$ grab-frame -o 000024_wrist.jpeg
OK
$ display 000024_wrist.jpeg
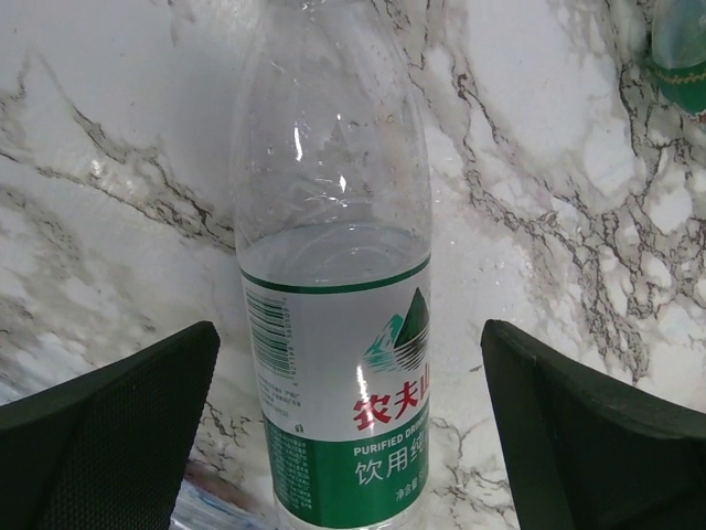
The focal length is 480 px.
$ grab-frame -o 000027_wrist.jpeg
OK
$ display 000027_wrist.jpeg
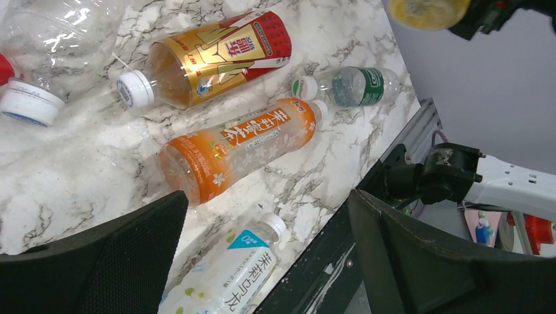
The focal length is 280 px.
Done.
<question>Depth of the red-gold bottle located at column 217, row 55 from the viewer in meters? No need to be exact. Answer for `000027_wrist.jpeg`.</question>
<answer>0.26</answer>
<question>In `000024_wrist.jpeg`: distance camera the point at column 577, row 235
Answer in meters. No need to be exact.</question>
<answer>0.21</answer>
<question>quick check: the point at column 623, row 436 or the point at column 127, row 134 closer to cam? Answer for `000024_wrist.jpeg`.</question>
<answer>point at column 623, row 436</answer>
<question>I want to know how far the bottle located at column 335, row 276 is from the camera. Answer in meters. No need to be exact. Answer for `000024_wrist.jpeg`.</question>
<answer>0.13</answer>
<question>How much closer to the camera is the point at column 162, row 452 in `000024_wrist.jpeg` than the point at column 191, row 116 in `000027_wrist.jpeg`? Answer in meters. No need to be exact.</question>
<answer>0.19</answer>
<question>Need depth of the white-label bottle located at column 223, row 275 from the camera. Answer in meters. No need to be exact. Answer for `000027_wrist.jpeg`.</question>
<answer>0.25</answer>
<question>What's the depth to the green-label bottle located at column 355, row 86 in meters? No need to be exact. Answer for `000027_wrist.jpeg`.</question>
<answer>0.41</answer>
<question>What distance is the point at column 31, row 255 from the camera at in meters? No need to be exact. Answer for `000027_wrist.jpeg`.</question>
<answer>0.07</answer>
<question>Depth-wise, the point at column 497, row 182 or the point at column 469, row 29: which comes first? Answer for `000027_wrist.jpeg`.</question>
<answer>point at column 469, row 29</answer>
